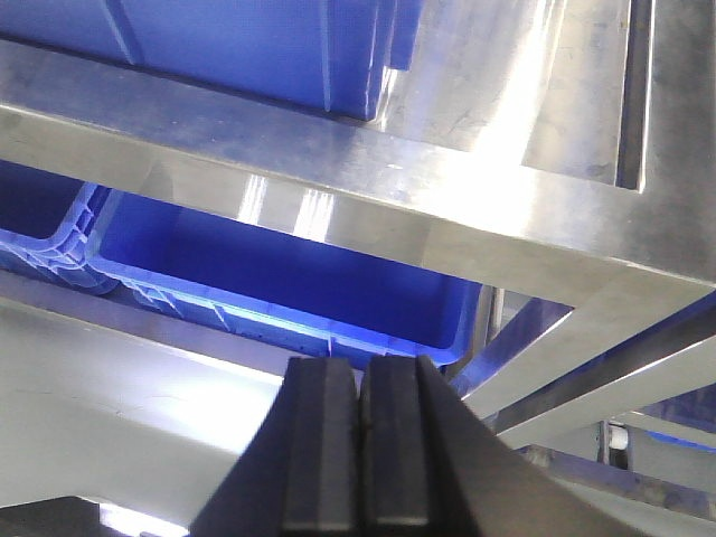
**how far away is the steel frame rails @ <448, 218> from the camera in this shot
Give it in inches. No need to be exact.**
10

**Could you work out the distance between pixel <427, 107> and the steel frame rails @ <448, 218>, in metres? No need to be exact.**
0.08

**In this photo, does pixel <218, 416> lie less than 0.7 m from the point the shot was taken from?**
No.

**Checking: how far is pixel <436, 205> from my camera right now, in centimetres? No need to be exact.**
25

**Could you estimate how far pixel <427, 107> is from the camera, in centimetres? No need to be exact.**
29

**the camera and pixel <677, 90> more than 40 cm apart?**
No.

